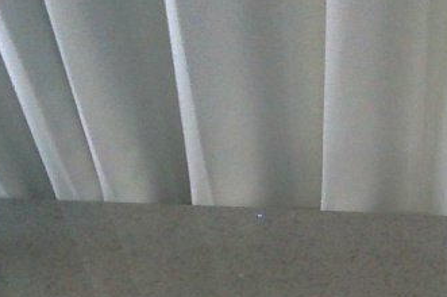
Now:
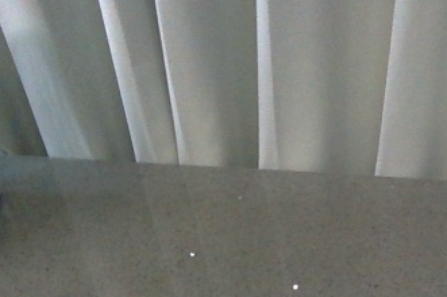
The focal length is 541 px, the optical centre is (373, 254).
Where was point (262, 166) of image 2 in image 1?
[196, 202]
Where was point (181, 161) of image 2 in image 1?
[106, 198]
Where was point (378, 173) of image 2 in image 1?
[324, 207]
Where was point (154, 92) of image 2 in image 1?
[66, 122]
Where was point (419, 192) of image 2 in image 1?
[369, 228]
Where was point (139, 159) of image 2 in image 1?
[60, 197]
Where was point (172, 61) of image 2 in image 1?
[79, 89]
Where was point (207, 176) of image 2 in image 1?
[133, 213]
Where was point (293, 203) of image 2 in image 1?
[224, 246]
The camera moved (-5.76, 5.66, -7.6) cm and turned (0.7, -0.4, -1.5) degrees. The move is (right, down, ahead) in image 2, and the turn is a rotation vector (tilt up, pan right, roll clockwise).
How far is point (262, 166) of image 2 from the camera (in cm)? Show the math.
In image 1: (196, 202)
Lens distortion: small
Without the rotation = (196, 202) rotated by (-0.7, 0.4, 1.5) degrees = (202, 204)
Parallax in x = 202 - 262 = -60 px
Pixels from centre = 202 - 373 = -171 px
Depth = (focal length · move right - pixels from centre · move ahead) / parallax = (541 · (-5.76) - (-171) · (-7.6)) / (-60) = (-3116.16 - 1299.6) / (-60) = -4415.76 / (-60) = 73.6 cm
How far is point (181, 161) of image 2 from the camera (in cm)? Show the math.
In image 1: (106, 198)
Lens distortion: small
Without the rotation = (106, 198) rotated by (-0.7, 0.4, 1.5) degrees = (112, 198)
Parallax in x = 112 - 181 = -69 px
Pixels from centre = 112 - 373 = -261 px
Depth = (focal length · move right - pixels from centre · move ahead) / parallax = (541 · (-5.76) - (-261) · (-7.6)) / (-69) = (-3116.16 - 1983.6) / (-69) = -5099.76 / (-69) = 73.9 cm
